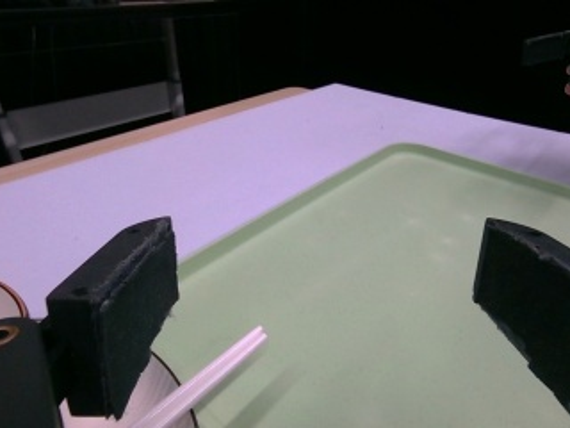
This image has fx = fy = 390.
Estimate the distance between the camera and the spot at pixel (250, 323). 23.2cm.
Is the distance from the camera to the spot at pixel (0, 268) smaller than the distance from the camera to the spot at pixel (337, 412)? Nope.
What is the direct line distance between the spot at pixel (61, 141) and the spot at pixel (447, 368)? 186.3cm.
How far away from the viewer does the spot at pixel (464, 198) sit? 36.3cm.
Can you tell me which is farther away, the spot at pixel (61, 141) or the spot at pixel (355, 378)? The spot at pixel (61, 141).
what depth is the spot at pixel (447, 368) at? 20.7cm.
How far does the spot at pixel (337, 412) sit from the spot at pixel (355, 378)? 2.2cm.
